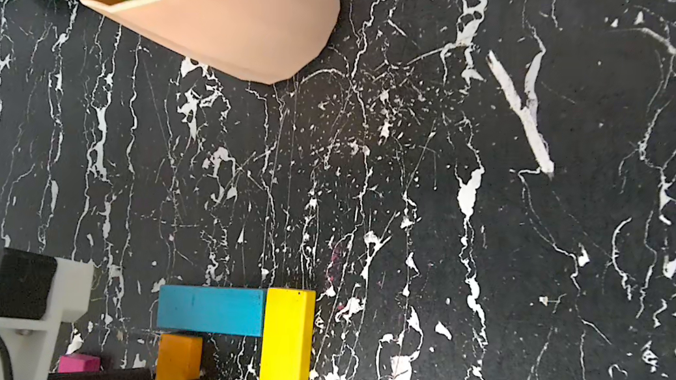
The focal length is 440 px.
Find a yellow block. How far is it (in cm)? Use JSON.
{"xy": [288, 304], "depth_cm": 28.4}
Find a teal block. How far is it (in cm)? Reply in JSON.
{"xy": [206, 310], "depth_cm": 30.7}
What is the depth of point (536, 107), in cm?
25.9
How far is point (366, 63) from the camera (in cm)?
30.1
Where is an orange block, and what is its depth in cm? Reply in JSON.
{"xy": [180, 348], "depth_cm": 31.1}
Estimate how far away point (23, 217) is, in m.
0.409
